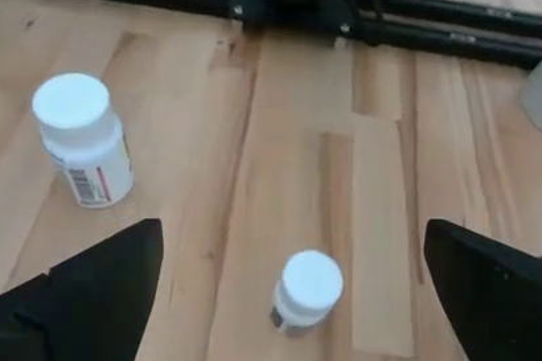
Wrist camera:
Operator: To widen the gripper's gap from the larger white bottle at [83, 139], is a move to the left or to the right needed? Return JSON.
Robot: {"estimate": "right"}
Operator: So the gripper's too close to the small white bottle at [304, 291] — which way should it move in the image, up or down? Return JSON.
Robot: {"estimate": "up"}
Operator: Which direction on screen, down or up, brings the small white bottle at [304, 291] to the larger white bottle at [83, 139]? Return JSON.
Robot: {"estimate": "up"}
Operator: From the camera's view, to reach the small white bottle at [304, 291], which way must the larger white bottle at [83, 139] travel horizontally? Return JSON.
Robot: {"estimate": "right"}
